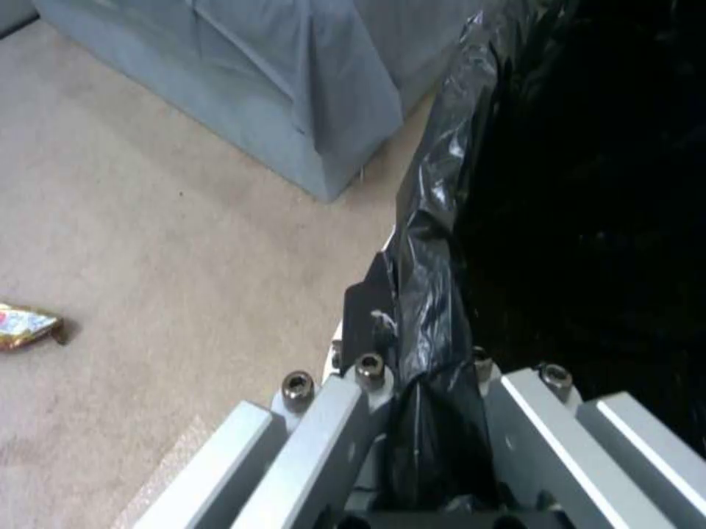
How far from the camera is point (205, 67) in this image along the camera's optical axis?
67.1 centimetres

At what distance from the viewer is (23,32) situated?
4.060 feet

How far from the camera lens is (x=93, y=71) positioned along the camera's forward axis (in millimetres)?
1034

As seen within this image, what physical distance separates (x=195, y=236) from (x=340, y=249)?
0.893 ft

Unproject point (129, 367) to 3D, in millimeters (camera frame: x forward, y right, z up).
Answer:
(537, -334, -111)

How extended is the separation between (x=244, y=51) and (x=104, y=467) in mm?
471

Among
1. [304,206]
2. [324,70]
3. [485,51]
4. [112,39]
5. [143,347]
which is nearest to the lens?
[485,51]

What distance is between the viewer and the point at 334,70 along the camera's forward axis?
18.22 inches

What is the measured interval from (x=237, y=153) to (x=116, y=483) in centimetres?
49.8

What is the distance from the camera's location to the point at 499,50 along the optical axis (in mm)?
133

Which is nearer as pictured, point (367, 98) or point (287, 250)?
point (367, 98)

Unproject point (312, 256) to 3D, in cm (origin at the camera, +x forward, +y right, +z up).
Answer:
(60.1, -6.6, 1.5)

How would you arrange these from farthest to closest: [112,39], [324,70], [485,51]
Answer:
[112,39]
[324,70]
[485,51]

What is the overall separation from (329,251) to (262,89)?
22.4 cm

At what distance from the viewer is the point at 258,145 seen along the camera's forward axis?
69.4cm

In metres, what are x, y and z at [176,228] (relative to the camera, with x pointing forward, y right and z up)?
(0.673, -0.331, 0.057)

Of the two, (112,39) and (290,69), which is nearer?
(290,69)

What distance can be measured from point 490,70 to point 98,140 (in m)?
1.00

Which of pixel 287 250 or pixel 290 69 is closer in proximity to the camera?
pixel 290 69

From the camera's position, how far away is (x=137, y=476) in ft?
1.50

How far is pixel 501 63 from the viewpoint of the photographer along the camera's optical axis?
132 mm

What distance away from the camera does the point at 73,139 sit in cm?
87.0

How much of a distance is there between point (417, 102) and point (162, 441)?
2.108ft
